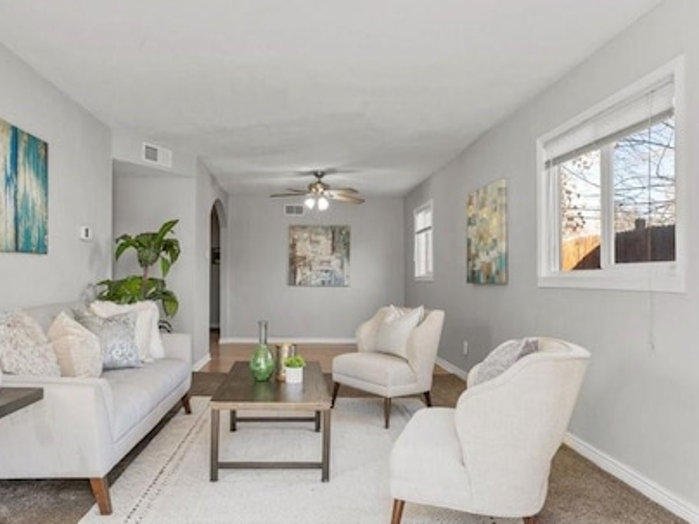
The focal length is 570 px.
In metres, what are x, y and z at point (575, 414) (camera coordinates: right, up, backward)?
(1.42, -0.97, -3.70)

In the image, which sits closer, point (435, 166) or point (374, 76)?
point (374, 76)

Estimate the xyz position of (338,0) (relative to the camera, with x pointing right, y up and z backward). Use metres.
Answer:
(-0.06, 1.27, -2.78)

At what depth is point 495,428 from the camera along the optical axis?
208cm

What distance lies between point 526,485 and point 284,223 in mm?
7428

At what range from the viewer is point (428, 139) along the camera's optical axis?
5571 mm

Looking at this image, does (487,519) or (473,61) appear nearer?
(487,519)

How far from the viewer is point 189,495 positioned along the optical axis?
2.71 metres

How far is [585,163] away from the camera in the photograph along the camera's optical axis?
376 cm

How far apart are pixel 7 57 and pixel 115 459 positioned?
96.8 inches

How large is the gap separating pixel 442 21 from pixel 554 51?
2.70 ft

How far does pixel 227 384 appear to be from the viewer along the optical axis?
3.30m

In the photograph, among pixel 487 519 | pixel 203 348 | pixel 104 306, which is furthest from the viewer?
pixel 203 348

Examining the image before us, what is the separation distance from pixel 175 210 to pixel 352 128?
7.37ft

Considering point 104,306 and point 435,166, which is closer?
point 104,306

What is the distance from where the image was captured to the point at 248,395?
304cm

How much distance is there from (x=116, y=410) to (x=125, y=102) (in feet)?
8.63

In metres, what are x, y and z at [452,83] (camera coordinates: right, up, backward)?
(0.70, 1.23, -4.00)

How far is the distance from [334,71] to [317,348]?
17.6ft

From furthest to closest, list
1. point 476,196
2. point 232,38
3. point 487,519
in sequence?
point 476,196
point 232,38
point 487,519

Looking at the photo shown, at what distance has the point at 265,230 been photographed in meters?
9.18

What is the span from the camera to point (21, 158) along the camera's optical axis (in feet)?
11.3

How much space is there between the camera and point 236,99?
4.23m
